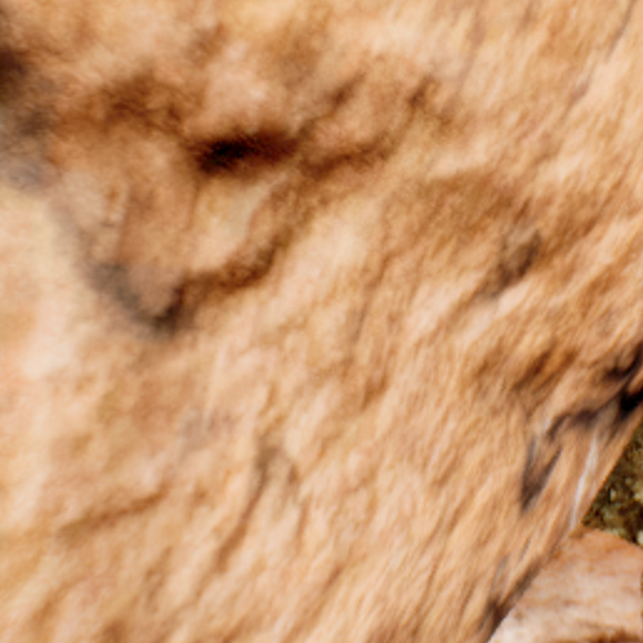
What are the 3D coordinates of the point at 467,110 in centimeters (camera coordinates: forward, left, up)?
(409, -79, 113)

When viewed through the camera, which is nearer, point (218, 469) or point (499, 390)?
point (218, 469)

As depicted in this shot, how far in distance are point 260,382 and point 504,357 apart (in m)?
2.48

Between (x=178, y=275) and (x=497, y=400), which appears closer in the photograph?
(x=178, y=275)

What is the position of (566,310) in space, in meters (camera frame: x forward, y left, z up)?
(6.09, -1.91, 0.11)

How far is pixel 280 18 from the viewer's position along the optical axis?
121 inches

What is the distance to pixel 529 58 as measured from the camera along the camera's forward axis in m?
4.19

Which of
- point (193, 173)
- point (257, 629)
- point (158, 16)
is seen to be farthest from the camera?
point (257, 629)

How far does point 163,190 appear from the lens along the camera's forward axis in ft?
10.2

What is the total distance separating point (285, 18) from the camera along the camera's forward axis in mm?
3087

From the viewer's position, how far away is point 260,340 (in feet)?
12.5

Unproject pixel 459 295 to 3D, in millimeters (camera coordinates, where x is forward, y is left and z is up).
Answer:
(4996, -879, 187)

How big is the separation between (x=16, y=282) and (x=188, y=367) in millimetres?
912

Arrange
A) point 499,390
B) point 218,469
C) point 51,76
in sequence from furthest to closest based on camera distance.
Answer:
1. point 499,390
2. point 218,469
3. point 51,76

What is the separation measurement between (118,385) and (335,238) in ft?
4.08

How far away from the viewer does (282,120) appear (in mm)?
3375

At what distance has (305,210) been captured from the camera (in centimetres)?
373

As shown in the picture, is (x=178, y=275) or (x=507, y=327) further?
(x=507, y=327)

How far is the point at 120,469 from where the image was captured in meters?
3.46

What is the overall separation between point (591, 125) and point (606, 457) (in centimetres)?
474

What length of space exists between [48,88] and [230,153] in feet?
2.74

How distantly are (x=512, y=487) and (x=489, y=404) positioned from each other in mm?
1185

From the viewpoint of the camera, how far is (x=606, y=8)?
4.41 metres
